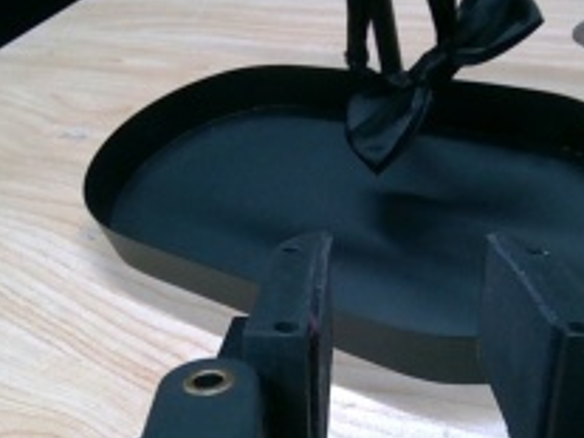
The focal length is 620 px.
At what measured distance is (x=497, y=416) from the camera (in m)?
0.206

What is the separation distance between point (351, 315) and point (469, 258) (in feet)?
0.233

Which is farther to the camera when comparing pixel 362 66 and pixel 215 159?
pixel 215 159

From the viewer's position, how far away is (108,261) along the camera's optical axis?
33.5 cm

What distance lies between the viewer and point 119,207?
0.368 metres

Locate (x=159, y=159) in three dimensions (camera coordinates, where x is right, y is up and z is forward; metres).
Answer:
(-0.081, 0.036, 0.396)

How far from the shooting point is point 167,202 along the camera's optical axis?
1.180 ft

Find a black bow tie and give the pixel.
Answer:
(435,57)

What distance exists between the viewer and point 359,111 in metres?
0.286

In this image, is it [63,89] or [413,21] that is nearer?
[413,21]

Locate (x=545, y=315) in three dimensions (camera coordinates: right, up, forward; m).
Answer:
(0.032, -0.012, 0.074)

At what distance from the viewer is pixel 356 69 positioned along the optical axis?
0.284 metres

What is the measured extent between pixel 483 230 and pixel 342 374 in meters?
0.094

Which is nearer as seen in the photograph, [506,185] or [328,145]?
[506,185]

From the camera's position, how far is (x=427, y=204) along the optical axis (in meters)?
0.295

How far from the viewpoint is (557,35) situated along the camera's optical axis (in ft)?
1.266

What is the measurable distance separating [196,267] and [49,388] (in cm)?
8.5

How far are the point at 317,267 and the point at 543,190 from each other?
0.724 ft
